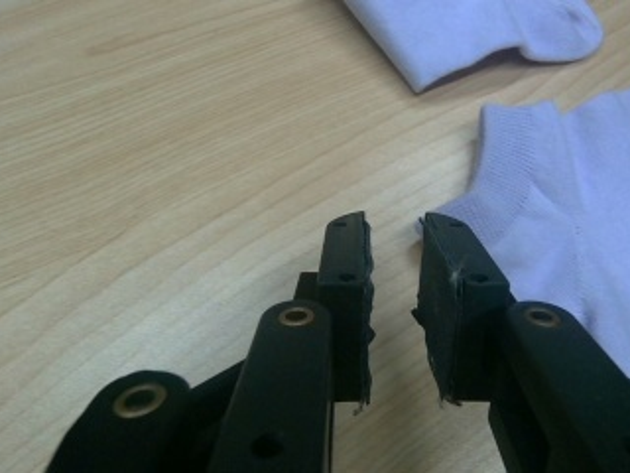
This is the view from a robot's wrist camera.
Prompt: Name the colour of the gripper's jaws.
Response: Black

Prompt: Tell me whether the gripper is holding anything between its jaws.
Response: No, it isn't.

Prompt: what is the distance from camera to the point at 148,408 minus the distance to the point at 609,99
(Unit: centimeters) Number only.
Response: -9.3

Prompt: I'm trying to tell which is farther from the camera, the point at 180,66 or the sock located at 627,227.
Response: point at 180,66

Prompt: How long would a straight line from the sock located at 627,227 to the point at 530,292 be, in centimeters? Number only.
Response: 4.3

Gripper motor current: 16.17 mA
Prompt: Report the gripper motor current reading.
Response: 16.17 mA

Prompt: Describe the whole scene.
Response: A black two-jaw gripper reaches in from the bottom of the view over a surface with a light wood grain. Two pale lavender socks lie on the surface, one beside the gripper on the right and another towards the top, both partly cut off by the edge of the photo.

